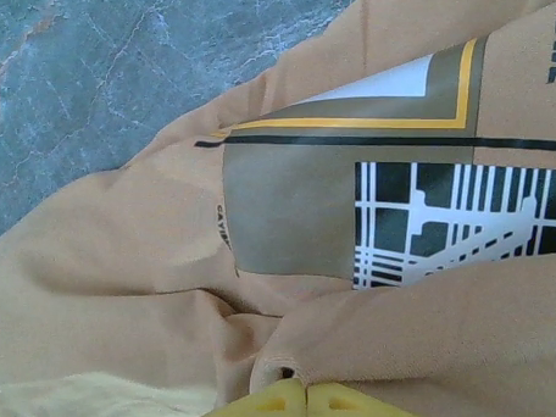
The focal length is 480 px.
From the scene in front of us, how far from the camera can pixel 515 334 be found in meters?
0.10

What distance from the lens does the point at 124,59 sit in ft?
0.76

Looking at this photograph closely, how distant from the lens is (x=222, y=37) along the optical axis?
0.20 m

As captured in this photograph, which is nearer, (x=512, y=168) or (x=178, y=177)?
(x=512, y=168)

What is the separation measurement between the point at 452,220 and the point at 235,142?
0.07 metres

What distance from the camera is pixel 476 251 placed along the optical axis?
13.2 cm

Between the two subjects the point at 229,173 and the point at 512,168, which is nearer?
the point at 512,168

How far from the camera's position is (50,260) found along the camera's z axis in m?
0.23

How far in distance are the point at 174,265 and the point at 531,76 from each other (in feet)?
0.48

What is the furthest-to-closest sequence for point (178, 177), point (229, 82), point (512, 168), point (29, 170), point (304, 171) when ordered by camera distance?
point (29, 170), point (229, 82), point (178, 177), point (304, 171), point (512, 168)

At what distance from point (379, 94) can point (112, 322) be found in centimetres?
15.0

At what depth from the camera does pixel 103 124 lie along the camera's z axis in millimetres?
249

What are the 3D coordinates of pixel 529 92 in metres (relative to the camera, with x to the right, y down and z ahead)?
(0.068, -0.032, 0.125)

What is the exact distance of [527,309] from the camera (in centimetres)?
10.4

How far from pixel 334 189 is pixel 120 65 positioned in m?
0.14

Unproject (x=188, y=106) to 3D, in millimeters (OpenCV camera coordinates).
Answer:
(-41, -46, 222)

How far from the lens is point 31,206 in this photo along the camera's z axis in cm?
29.3

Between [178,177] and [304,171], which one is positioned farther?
[178,177]

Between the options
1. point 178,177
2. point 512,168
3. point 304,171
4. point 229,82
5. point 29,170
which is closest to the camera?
point 512,168

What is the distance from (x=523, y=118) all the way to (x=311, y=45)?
0.284ft

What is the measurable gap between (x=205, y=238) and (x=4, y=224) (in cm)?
18.9

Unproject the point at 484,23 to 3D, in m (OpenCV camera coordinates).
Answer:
(0.066, -0.059, 0.149)

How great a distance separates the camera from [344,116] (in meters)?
0.14
